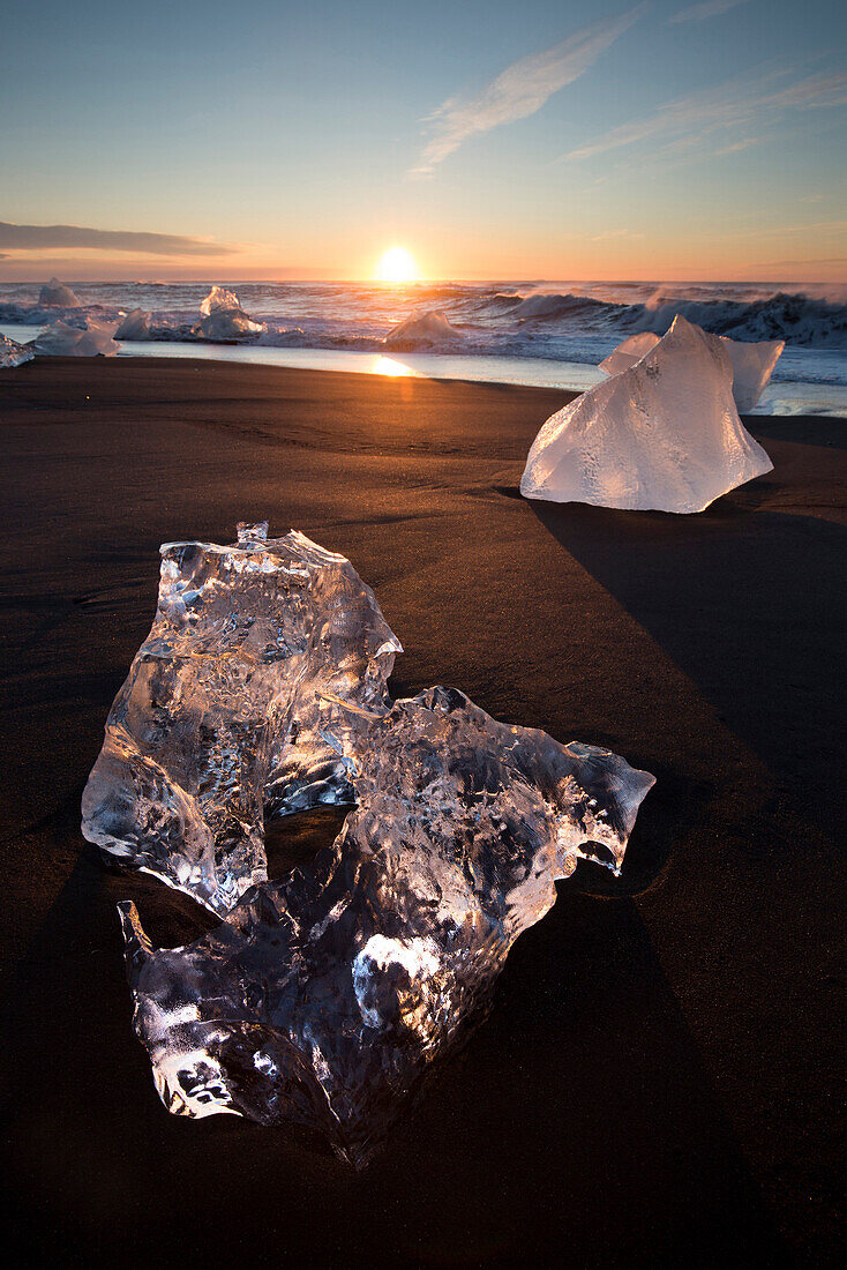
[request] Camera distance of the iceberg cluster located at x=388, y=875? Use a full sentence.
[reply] Along the camera's viewing axis, the iceberg cluster located at x=388, y=875 is 1.146 m out.
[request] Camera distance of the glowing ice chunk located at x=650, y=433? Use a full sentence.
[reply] Along the camera's viewing axis, the glowing ice chunk located at x=650, y=433 is 3.130 m out.
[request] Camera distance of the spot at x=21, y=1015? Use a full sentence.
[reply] Along the camera's viewing axis, the spot at x=21, y=1015 is 1.179 m out.
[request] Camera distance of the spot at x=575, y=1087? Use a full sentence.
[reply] Along the camera's viewing axis, the spot at x=575, y=1087 is 1.133 m out.
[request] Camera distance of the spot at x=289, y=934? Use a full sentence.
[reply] Along the camera's viewing axis, the spot at x=289, y=934 is 1.120 m out.
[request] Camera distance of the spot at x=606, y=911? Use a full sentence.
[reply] Along the camera's viewing axis, the spot at x=606, y=911 is 1.349 m out.
